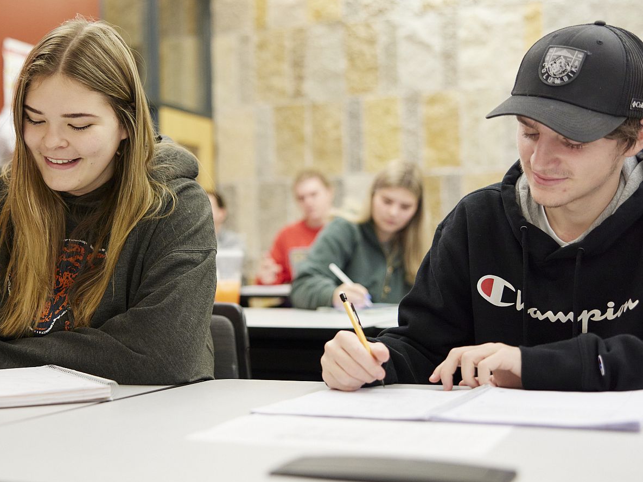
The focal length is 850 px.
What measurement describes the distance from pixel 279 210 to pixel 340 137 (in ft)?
2.37

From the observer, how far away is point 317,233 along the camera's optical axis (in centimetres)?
532

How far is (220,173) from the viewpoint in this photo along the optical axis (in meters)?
6.63

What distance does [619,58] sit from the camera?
1.33 meters

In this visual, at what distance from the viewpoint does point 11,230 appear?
155 centimetres

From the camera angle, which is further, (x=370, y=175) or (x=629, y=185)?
(x=370, y=175)

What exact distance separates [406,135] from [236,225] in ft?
4.85

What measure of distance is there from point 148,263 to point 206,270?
0.11 m

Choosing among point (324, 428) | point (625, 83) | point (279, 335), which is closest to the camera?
point (324, 428)

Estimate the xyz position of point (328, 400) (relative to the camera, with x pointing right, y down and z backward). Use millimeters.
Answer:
(8, 214, -1148)

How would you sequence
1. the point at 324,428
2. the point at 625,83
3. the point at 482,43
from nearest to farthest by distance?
the point at 324,428, the point at 625,83, the point at 482,43

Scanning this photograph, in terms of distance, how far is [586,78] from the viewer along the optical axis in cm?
133

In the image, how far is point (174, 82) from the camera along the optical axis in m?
6.19

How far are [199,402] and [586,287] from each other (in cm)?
69

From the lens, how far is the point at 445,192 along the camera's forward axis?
6054 mm

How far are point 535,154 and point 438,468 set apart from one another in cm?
81

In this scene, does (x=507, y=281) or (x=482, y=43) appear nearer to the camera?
(x=507, y=281)

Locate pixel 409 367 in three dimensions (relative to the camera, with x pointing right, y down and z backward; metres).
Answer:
(0.15, 0.21, -1.45)

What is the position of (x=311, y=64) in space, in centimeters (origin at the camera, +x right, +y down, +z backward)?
(-8, -131, -634)

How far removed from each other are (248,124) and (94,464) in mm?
5871

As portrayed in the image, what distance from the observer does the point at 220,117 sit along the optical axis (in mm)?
6603

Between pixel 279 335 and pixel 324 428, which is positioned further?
pixel 279 335

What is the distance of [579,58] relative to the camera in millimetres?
1342
